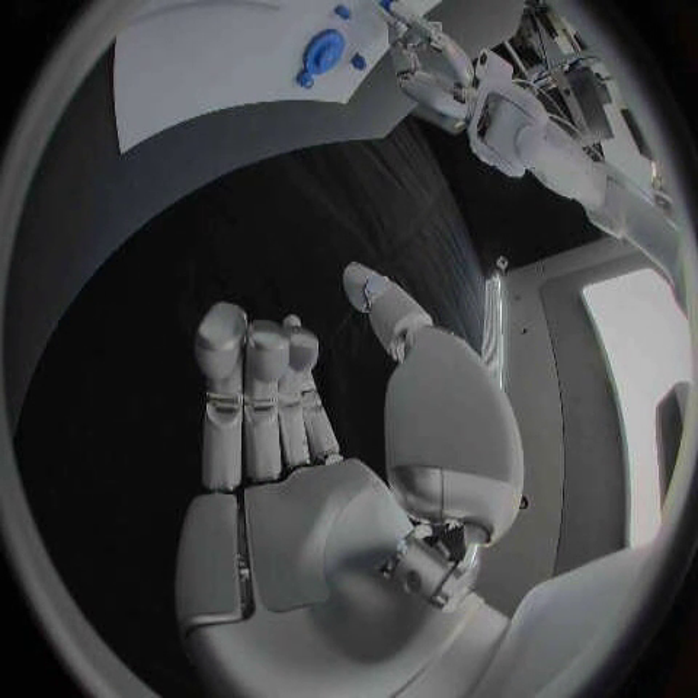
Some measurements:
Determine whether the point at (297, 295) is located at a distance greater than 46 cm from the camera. yes
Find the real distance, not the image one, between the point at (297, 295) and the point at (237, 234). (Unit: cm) 24.7
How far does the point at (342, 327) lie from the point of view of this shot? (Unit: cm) 72.6
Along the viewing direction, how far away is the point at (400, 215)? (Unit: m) 1.122
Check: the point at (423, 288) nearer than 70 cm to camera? no
